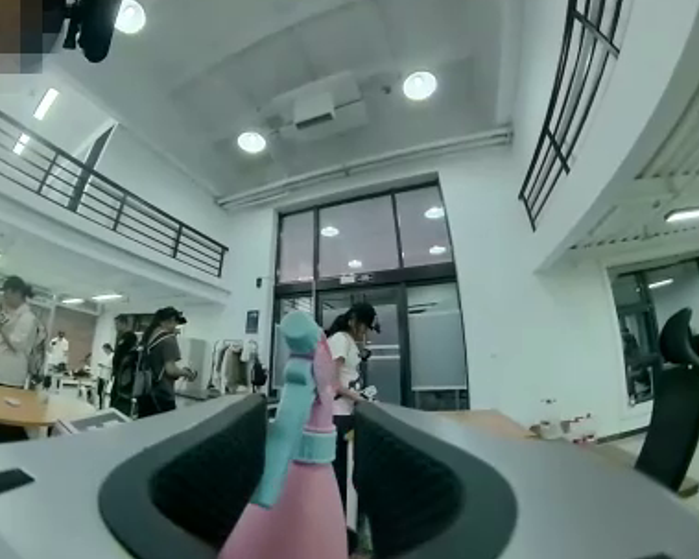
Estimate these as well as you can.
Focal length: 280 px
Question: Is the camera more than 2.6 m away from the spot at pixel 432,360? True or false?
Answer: true

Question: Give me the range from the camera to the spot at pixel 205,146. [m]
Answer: 4.307 m

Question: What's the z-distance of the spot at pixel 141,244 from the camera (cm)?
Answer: 343.6 cm

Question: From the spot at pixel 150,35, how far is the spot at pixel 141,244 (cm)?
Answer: 303.8 cm

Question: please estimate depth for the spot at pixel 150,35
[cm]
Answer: 238.1 cm

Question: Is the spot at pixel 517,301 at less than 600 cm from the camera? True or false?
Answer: true

